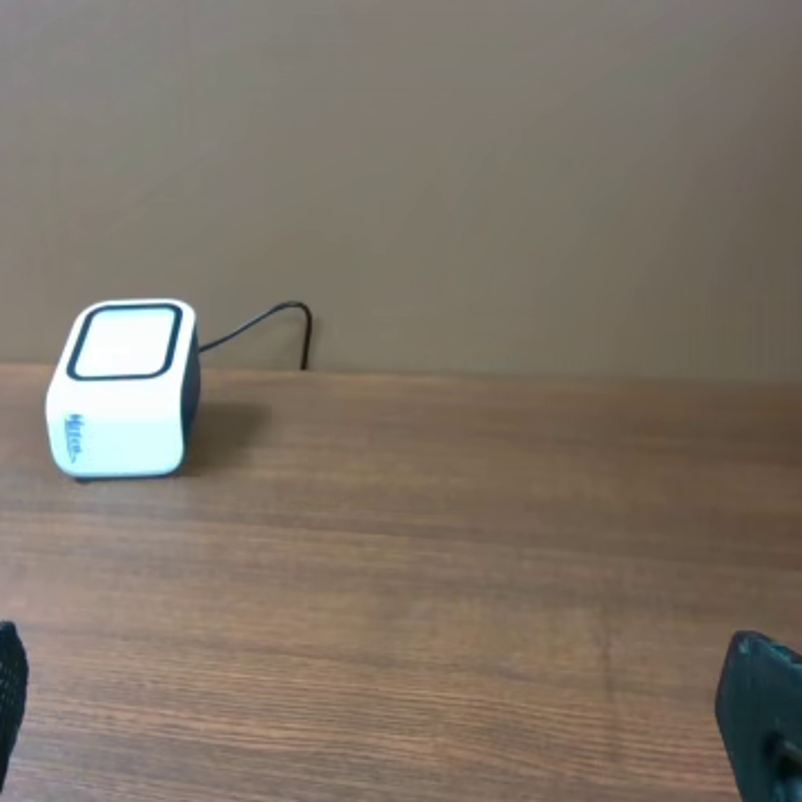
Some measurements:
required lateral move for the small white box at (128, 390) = left
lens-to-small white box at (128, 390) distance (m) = 0.471
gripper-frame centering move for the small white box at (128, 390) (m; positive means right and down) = [-0.162, 0.120]
